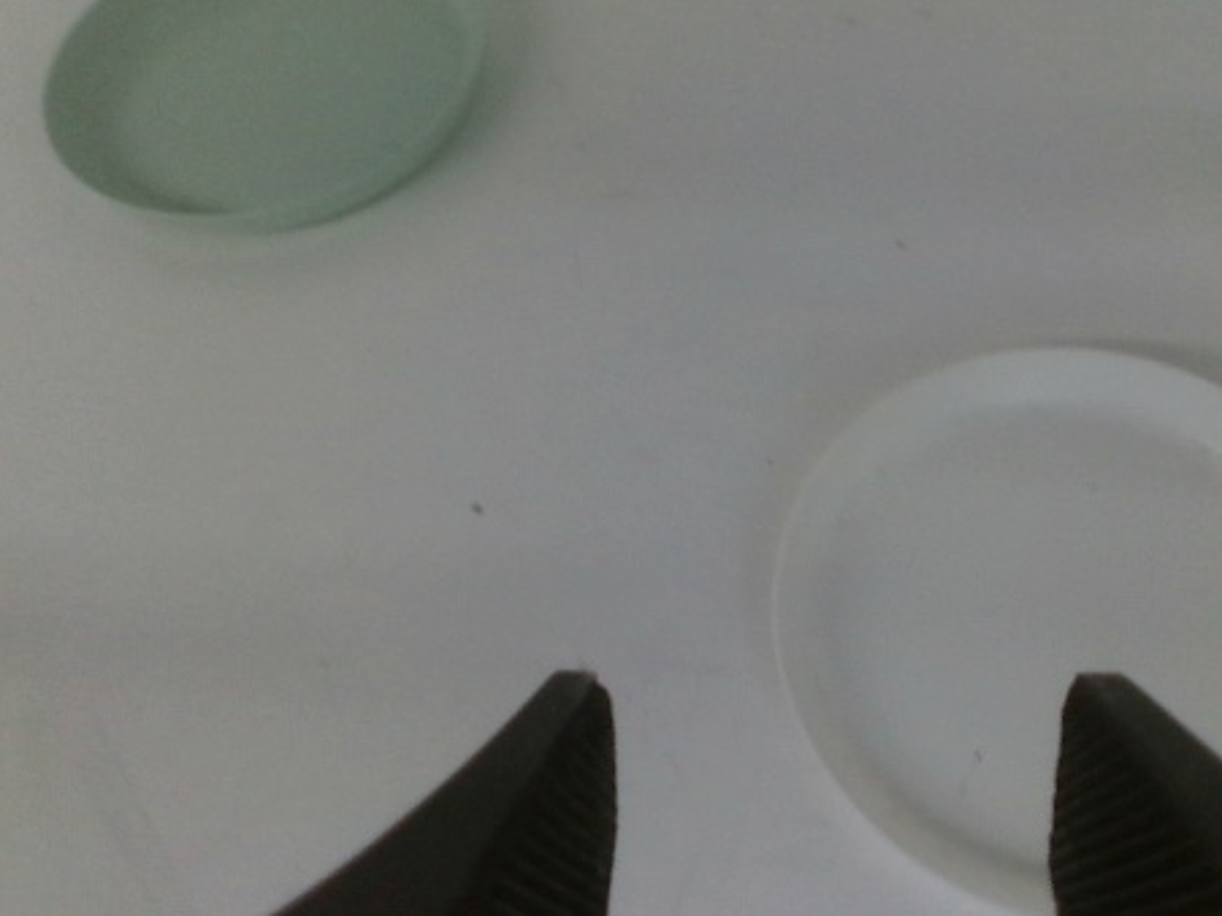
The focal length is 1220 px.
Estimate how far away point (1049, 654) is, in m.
0.375
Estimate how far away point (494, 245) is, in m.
0.486
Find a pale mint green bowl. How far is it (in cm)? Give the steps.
Pixel: (266, 74)
Opposite edges: (47, 85), (475, 85)
Size in the image = 475 - 47 = 428 px
Physical size ~ 19.7 cm
Depth = focal length * physical size / size in the image = 1220 * 19.7 / 428 = 56.2 cm
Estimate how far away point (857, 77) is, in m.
0.523
